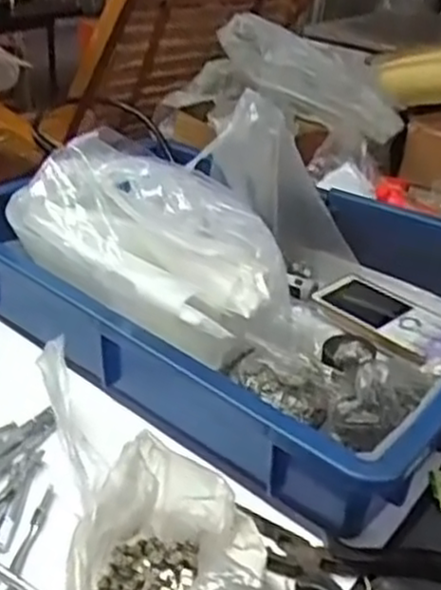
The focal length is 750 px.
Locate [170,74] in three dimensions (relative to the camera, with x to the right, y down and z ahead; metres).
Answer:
(-0.119, -0.514, 1.775)

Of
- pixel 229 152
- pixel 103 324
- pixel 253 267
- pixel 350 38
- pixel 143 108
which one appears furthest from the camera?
pixel 143 108

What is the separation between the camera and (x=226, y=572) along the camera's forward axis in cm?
38.1

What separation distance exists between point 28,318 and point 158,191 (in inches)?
5.93

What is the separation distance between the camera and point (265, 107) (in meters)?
0.607

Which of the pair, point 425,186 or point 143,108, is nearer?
point 425,186

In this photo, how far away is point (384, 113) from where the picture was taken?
97.3 cm

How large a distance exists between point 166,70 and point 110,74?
161 millimetres

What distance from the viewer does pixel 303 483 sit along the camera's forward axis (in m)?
0.458

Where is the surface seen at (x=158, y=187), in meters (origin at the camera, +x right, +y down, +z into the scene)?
(-0.044, -0.076, 0.536)

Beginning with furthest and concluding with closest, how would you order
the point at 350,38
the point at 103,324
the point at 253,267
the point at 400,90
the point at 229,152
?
the point at 350,38 → the point at 400,90 → the point at 229,152 → the point at 253,267 → the point at 103,324

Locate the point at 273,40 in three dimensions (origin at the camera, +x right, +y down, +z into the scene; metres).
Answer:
(0.071, -0.344, 1.041)

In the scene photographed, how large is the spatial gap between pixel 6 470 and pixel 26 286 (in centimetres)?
15.0

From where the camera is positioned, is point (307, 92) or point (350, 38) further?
point (350, 38)

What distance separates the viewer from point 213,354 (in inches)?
20.99

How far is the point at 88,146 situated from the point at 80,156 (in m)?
0.011

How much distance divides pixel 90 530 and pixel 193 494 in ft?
0.215

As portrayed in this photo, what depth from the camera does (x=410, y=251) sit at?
646 millimetres

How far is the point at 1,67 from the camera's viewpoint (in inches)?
48.16

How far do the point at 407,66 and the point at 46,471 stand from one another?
660 millimetres

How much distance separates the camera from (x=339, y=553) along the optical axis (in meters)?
0.413

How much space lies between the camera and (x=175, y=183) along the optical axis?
0.541m

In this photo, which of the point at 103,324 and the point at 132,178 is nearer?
the point at 103,324
